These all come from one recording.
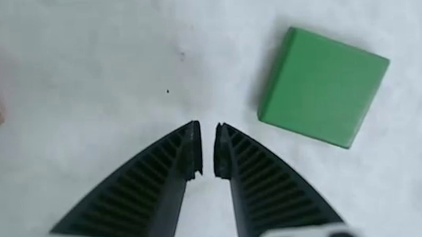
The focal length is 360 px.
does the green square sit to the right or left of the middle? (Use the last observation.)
right
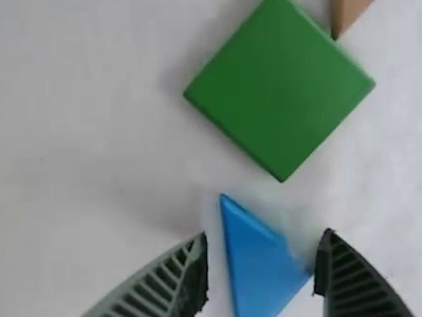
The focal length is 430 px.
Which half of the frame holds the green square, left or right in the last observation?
right
